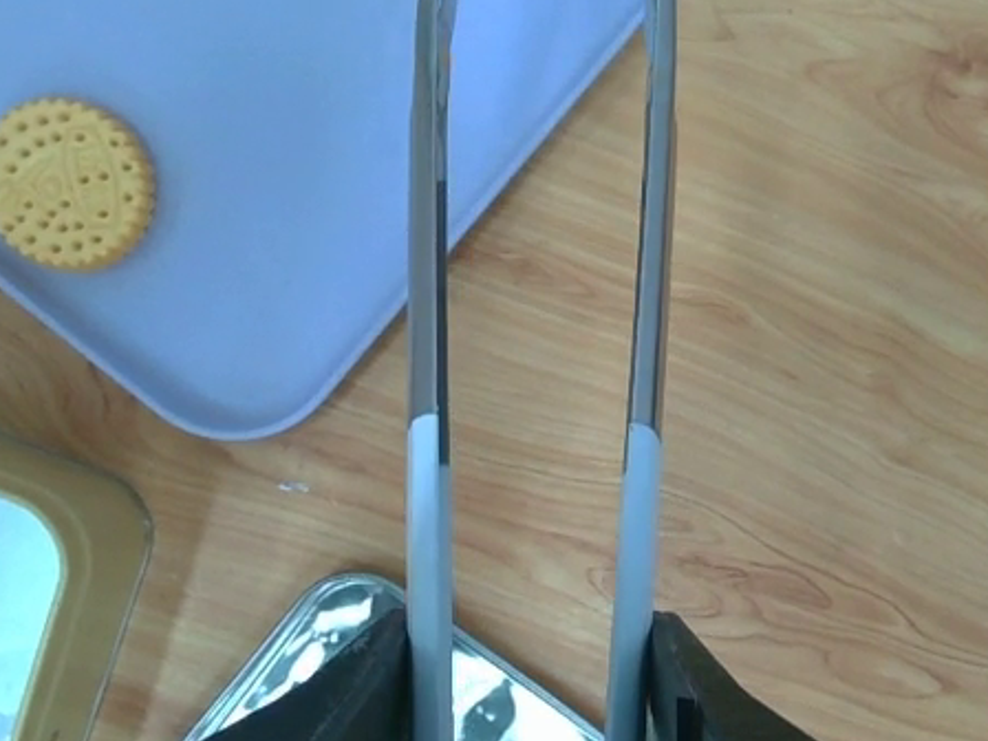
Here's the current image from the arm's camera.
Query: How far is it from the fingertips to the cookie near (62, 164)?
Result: approx. 8.6 inches
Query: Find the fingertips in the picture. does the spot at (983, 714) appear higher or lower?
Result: lower
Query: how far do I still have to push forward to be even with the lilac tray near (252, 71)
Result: approx. 7.8 inches
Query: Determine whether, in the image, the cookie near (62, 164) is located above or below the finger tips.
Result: above
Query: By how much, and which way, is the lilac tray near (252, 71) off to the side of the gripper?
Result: 3.5 inches to the left
